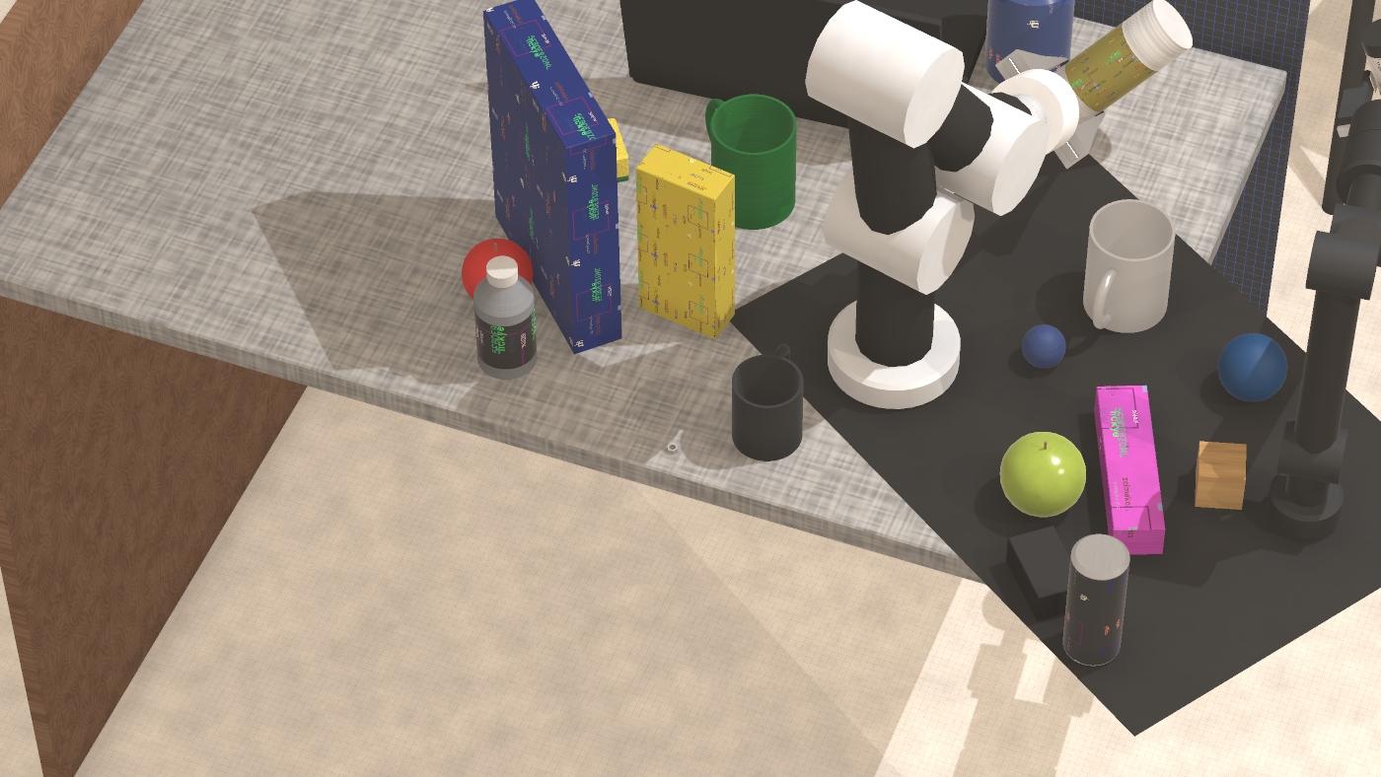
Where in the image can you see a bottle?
(1126, 57)

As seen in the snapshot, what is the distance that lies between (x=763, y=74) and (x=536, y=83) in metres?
0.392

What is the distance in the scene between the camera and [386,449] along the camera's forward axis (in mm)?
5247

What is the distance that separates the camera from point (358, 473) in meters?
5.221

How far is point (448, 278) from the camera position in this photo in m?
4.227

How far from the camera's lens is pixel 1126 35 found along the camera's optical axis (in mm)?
4189

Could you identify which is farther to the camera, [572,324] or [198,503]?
[198,503]

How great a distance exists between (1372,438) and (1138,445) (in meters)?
0.236

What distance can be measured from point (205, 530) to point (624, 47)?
0.996m

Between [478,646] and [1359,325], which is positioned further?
[1359,325]

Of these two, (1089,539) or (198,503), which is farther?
(198,503)

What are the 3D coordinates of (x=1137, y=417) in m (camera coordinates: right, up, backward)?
(0.427, -0.028, -4.048)

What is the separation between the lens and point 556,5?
14.721 ft

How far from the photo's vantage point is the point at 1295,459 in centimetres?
392.5

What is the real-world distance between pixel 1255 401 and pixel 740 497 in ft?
1.665

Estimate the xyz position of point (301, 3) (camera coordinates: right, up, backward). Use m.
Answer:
(-0.412, 0.408, -4.492)

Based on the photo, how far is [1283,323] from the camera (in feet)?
17.630

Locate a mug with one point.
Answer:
(1128,265)

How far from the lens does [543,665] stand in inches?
197.71
